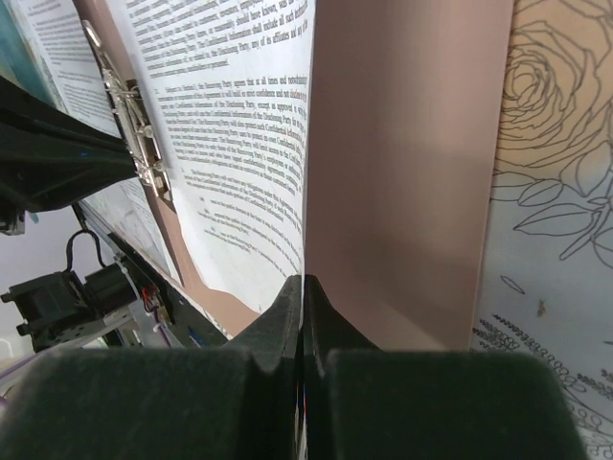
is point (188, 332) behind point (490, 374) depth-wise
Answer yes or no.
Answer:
Yes
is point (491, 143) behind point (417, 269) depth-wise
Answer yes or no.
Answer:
No
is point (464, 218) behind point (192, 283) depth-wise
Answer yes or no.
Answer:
No
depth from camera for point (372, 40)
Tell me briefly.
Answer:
Roughly 10.4 cm from the viewpoint.
